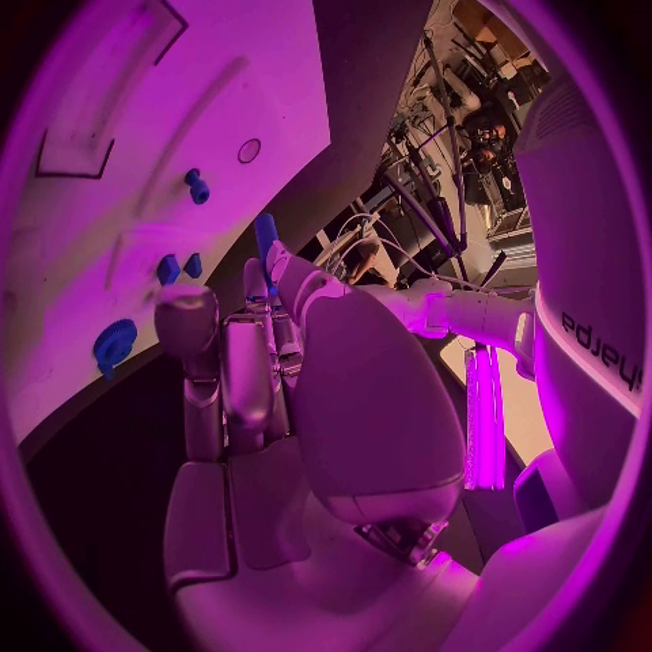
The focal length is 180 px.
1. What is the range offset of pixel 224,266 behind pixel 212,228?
11.7 cm
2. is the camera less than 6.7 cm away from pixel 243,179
no
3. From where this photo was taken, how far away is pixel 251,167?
14.3 cm
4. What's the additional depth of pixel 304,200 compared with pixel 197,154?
22.4 cm
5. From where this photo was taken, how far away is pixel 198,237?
16.2 cm
